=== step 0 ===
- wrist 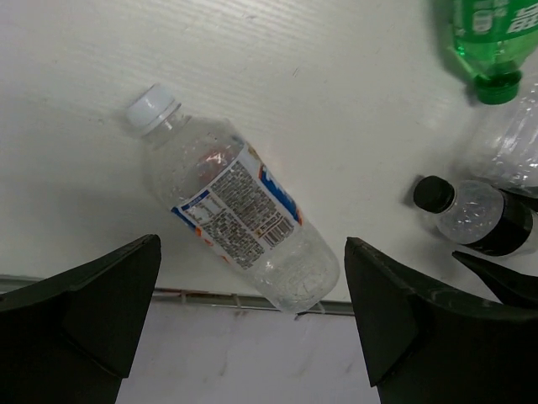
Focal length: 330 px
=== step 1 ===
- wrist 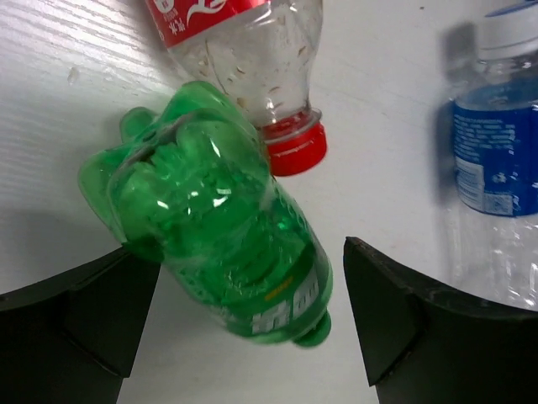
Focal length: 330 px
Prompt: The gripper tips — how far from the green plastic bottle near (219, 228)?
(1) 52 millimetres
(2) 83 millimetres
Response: 1

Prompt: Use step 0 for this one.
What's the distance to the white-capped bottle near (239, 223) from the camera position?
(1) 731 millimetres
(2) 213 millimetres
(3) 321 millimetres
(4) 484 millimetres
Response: 2

